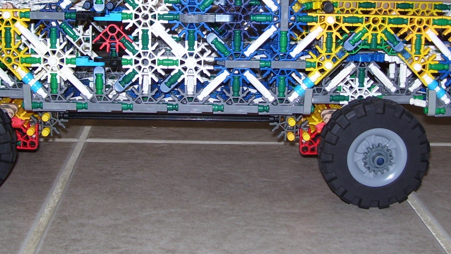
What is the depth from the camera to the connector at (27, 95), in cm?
59.1
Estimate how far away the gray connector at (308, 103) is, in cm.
60.3
